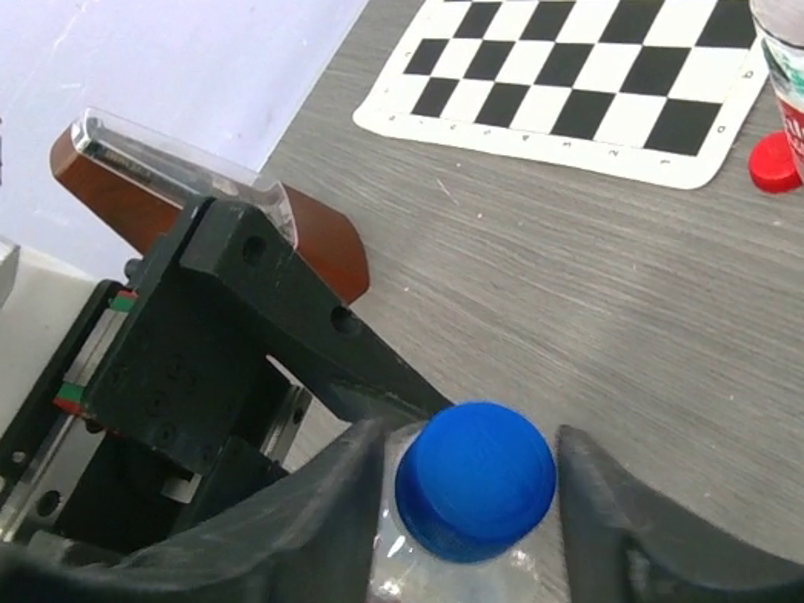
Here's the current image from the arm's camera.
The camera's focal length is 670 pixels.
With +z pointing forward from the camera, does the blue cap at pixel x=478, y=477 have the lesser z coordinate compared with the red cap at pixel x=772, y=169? yes
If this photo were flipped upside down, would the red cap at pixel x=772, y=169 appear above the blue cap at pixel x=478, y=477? no
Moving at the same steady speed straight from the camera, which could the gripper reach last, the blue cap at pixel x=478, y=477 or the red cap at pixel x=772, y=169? the red cap
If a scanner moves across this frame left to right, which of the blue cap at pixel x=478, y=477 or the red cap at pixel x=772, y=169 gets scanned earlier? the blue cap
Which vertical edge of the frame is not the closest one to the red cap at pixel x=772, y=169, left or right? left
